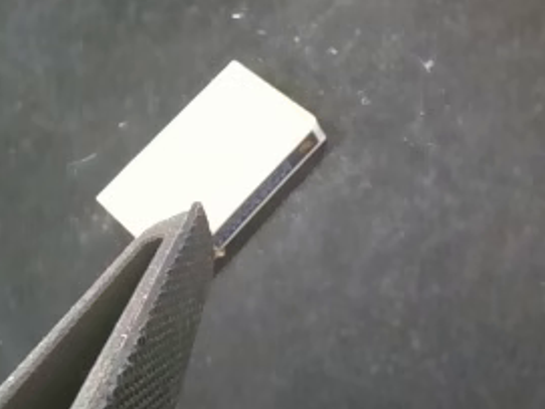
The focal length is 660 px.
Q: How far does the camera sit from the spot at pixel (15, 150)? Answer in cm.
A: The depth is 39.4 cm.
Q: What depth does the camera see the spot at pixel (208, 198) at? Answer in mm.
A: Looks like 313 mm.
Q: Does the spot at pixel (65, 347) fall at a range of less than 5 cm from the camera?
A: no
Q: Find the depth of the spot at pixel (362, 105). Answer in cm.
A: It's about 32.4 cm away.
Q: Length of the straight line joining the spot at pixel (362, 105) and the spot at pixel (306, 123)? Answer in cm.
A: Somewhere around 3.3 cm.
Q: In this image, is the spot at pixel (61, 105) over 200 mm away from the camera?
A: yes
